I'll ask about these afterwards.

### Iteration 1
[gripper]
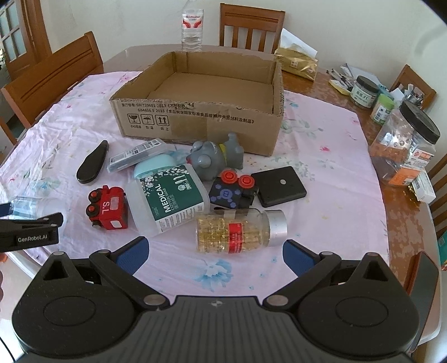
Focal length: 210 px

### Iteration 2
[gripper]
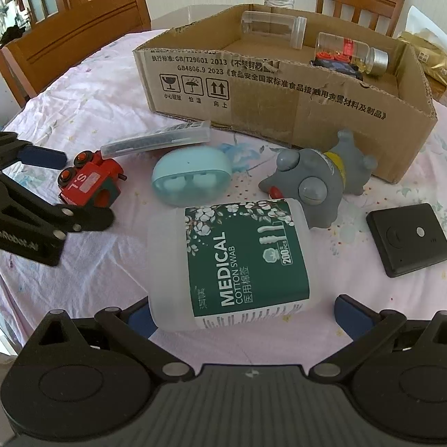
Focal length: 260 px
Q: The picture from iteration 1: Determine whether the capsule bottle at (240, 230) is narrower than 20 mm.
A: no
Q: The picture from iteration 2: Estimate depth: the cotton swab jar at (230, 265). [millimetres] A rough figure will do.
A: 118
